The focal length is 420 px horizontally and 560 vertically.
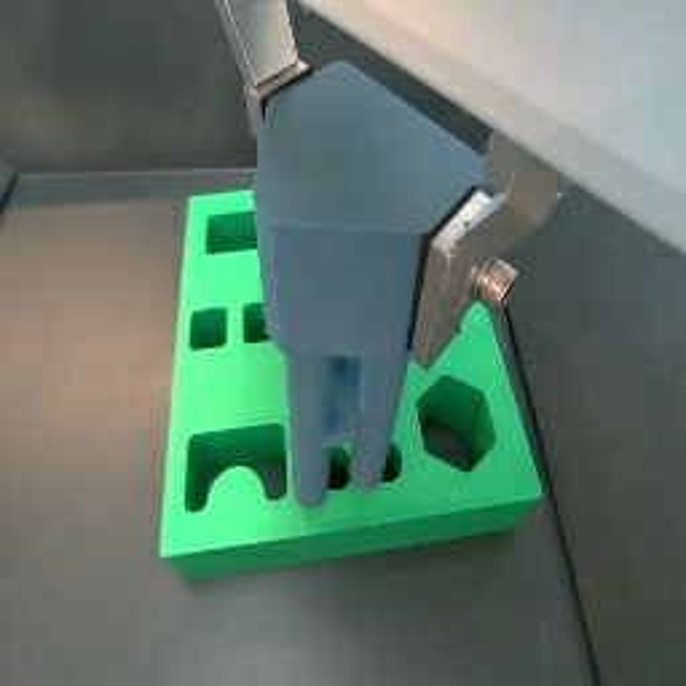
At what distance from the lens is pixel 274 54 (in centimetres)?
13.7

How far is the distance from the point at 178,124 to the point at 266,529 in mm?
338

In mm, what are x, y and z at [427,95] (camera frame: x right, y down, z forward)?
(95, -191, 428)

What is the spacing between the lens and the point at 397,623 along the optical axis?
0.878 feet

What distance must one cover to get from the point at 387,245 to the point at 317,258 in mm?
19

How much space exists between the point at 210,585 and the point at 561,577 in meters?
0.235

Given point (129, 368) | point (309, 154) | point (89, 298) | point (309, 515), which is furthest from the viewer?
point (89, 298)

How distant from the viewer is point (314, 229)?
0.108 m

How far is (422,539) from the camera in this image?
27.9 centimetres

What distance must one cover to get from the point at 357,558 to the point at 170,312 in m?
0.227

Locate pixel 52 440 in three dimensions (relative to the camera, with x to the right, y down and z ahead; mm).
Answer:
(-218, 56, 318)

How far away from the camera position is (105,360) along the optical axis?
0.350 metres

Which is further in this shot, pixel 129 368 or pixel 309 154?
pixel 129 368

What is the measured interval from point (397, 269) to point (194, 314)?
229 millimetres

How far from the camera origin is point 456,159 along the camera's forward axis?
122mm

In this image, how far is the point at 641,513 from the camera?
255 millimetres

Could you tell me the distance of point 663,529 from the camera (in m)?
0.245

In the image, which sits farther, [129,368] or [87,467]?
[129,368]

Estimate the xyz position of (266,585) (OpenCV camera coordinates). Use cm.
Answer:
(-4.5, 12.1, 27.6)

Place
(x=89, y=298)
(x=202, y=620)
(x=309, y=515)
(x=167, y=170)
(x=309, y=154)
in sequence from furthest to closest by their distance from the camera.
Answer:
(x=167, y=170), (x=89, y=298), (x=202, y=620), (x=309, y=515), (x=309, y=154)

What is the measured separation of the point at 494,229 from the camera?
0.334 ft

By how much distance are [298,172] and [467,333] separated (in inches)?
8.59

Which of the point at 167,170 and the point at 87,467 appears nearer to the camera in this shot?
the point at 87,467
